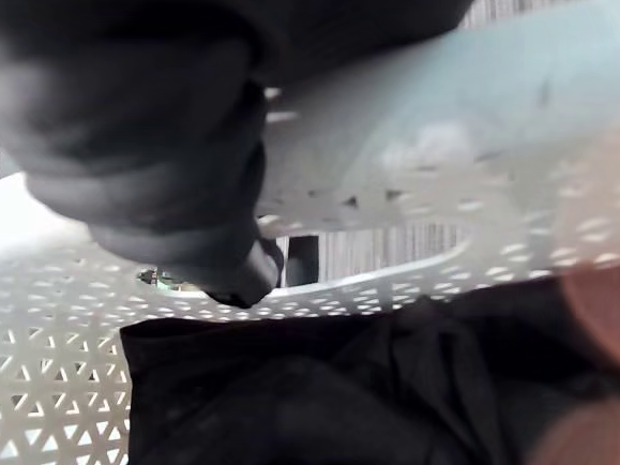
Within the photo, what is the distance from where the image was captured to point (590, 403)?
0.475ft

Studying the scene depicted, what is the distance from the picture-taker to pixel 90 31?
0.114 feet

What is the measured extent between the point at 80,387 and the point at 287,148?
20.6 centimetres

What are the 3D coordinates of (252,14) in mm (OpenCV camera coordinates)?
(-7, -27, 41)

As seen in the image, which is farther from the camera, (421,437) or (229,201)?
(421,437)

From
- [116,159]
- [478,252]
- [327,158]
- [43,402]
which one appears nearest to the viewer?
[116,159]

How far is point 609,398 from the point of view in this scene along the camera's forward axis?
14.1 cm

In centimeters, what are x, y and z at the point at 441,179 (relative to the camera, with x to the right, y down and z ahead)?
(3.1, -1.2, 7.8)

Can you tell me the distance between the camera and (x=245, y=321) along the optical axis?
0.581 ft

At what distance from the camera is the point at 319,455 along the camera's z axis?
0.14m

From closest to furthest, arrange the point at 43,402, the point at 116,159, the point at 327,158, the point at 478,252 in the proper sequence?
the point at 116,159, the point at 327,158, the point at 478,252, the point at 43,402

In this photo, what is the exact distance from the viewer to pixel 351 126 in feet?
0.22

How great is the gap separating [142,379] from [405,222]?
0.525 ft

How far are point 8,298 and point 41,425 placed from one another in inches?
3.30

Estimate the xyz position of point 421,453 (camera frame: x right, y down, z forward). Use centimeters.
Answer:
(4.9, 9.7, 14.0)

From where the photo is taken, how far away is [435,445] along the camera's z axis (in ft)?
0.47

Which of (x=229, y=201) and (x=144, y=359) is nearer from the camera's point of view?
(x=229, y=201)

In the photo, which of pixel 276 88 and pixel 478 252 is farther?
pixel 478 252

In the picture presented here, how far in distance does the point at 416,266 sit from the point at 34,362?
8.13 inches

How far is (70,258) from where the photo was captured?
10.0 cm

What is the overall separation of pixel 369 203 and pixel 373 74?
0.03m

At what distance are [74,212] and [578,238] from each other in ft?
0.47

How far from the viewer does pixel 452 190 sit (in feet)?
0.27
